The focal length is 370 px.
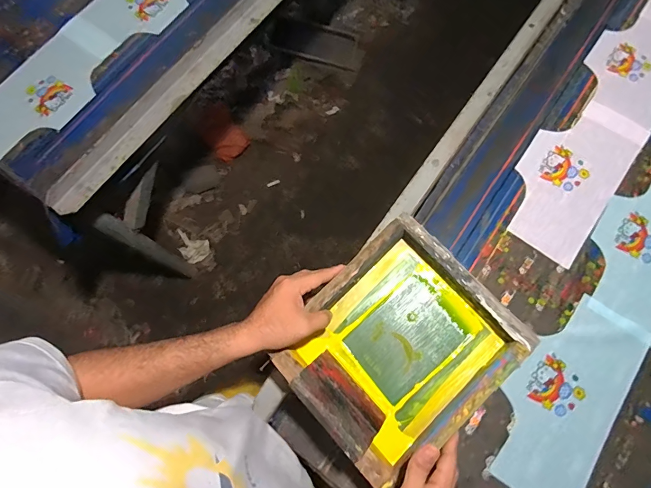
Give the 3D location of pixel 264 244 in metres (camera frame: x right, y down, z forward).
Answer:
(-0.273, 0.002, 1.682)

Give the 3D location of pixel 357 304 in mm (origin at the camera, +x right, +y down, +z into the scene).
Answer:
(48, 89, 551)

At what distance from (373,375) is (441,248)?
203 mm

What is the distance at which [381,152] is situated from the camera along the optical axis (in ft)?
5.499

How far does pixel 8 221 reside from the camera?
1.487 metres

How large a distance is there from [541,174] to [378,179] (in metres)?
1.054

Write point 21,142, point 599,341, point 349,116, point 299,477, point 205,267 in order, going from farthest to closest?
point 349,116
point 205,267
point 21,142
point 599,341
point 299,477

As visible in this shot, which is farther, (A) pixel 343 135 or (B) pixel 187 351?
(A) pixel 343 135

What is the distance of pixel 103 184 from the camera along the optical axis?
710 millimetres

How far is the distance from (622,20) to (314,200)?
1.173 m

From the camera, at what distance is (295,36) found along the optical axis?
183.1 centimetres

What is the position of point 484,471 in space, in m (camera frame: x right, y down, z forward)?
(0.237, 0.339, 0.557)

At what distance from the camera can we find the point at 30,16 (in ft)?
2.552

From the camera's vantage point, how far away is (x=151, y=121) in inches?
29.52

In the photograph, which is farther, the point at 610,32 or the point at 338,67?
the point at 338,67

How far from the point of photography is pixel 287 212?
1685mm

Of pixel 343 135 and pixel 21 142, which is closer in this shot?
pixel 21 142

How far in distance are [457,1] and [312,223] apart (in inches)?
63.17

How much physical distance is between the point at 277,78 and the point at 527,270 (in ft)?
5.162

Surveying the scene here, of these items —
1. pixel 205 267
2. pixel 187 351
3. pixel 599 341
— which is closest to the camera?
pixel 187 351

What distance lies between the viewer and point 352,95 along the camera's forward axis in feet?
5.956

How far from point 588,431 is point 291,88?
1709 mm

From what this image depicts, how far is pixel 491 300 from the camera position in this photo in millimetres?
499
